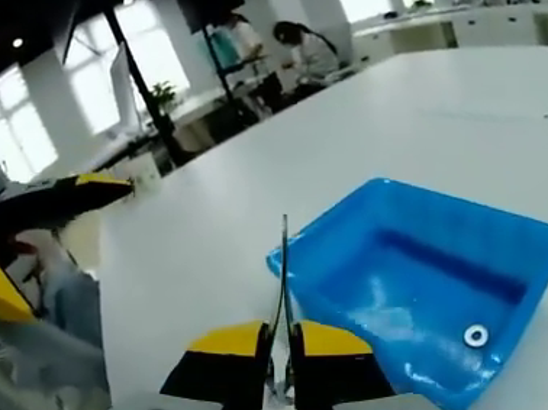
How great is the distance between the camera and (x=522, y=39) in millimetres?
1483

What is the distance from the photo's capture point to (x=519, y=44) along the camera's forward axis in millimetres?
1524

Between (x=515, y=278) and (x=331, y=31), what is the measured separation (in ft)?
7.522

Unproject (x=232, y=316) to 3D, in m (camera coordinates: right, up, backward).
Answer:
(-0.036, -0.098, -0.253)

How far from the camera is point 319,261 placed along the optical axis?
9.37 inches

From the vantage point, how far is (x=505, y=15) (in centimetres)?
148.8

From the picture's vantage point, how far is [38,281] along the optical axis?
2.522 ft

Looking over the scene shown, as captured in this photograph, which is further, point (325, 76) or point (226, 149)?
point (325, 76)

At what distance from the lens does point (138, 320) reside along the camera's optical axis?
28.9 cm

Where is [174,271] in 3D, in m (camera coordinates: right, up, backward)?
(-0.118, -0.082, -0.348)

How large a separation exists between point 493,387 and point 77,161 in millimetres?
4510

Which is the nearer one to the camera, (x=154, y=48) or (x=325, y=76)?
(x=325, y=76)

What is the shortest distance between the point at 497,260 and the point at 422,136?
27.4 centimetres

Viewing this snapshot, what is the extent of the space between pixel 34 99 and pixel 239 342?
462.5cm

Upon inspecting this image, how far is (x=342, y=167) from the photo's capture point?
0.412 metres

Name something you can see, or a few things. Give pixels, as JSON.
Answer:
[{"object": "tweezers", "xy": [284, 273]}]

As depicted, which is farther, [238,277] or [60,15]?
[60,15]

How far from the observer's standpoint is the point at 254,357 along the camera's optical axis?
0.078m
